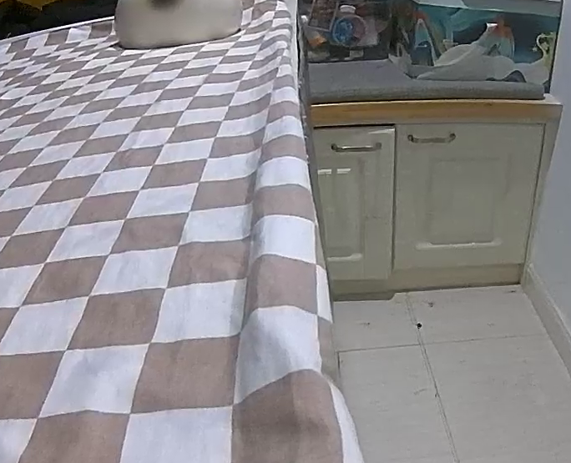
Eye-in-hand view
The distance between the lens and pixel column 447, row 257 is 145 cm.
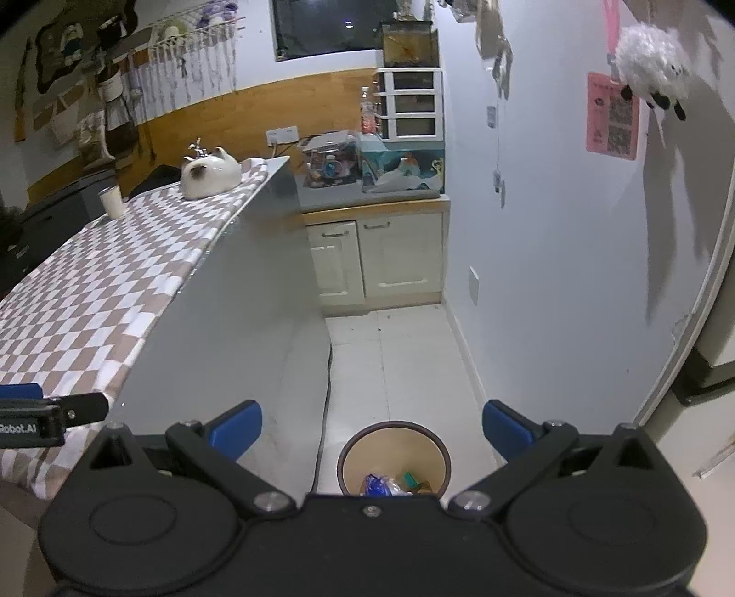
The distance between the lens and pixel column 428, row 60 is 95 cm.
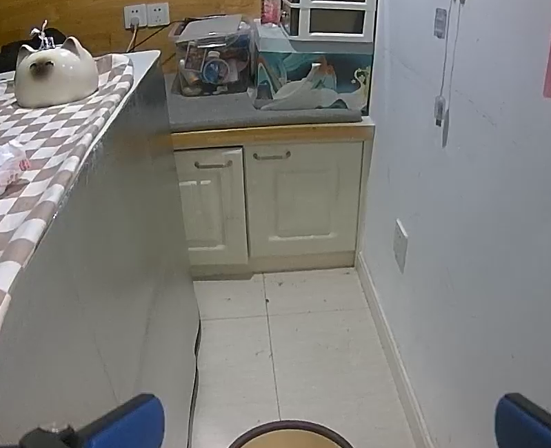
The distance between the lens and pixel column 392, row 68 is 118 cm.
